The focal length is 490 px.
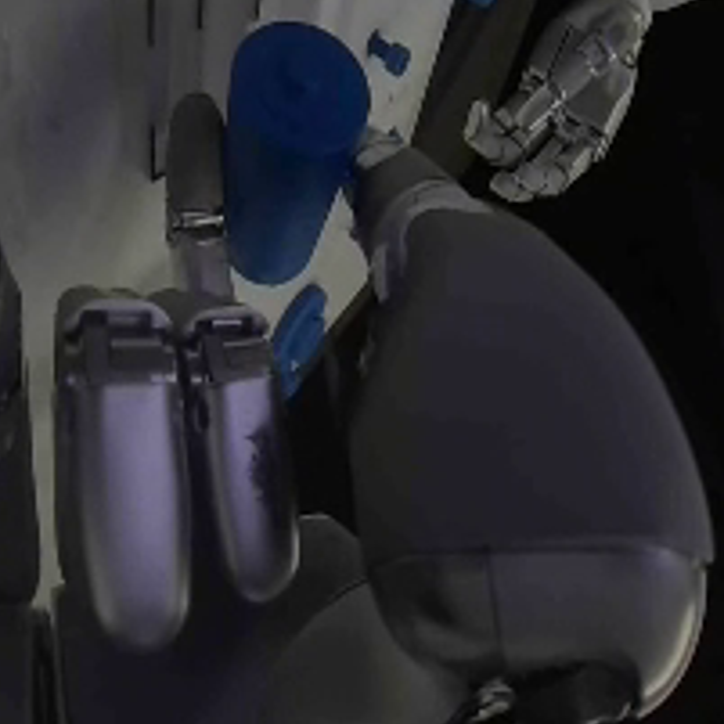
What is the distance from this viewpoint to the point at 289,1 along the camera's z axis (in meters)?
0.131

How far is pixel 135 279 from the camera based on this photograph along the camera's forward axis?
0.550 feet

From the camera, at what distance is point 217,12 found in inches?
4.45

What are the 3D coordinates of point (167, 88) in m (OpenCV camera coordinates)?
(-0.053, -0.059, 0.116)

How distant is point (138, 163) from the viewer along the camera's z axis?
5.38 inches

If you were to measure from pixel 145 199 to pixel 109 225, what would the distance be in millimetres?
15

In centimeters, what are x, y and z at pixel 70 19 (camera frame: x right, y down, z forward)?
(-6.9, -6.3, 8.8)

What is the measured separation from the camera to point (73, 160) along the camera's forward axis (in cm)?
11.3

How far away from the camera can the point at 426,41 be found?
29.3cm

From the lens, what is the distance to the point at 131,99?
0.116 metres

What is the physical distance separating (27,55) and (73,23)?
1.4cm

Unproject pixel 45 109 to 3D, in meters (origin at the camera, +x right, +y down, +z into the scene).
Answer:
(-0.079, -0.048, 0.096)

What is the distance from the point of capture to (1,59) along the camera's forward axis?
78 mm

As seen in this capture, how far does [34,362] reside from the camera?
0.459 feet
